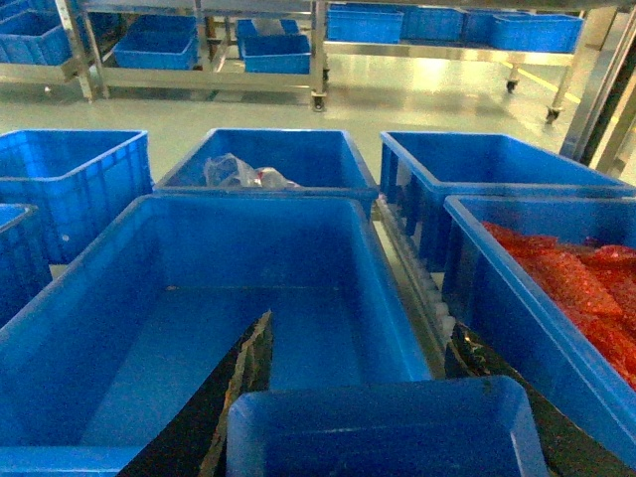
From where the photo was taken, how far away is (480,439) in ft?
0.200

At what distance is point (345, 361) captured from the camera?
0.520m

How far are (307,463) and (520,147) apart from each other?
3.547 ft

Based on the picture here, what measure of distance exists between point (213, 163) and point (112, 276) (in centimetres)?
44.9

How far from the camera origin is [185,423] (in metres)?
0.064

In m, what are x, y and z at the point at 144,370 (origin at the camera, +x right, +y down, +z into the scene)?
(-0.226, 0.152, 0.498)

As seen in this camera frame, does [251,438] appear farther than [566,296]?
No

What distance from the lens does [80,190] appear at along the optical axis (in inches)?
27.54

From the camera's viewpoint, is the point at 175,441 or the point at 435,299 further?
the point at 435,299

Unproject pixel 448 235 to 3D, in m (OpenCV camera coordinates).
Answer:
(0.202, -0.022, 0.666)

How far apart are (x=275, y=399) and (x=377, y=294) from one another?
34.4cm

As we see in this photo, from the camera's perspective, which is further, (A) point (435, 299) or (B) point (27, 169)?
(B) point (27, 169)

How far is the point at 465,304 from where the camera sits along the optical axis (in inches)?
22.16

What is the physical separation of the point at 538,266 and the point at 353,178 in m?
0.388

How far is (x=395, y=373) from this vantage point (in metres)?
0.323

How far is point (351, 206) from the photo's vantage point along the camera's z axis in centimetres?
58.6

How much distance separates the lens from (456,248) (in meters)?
0.593
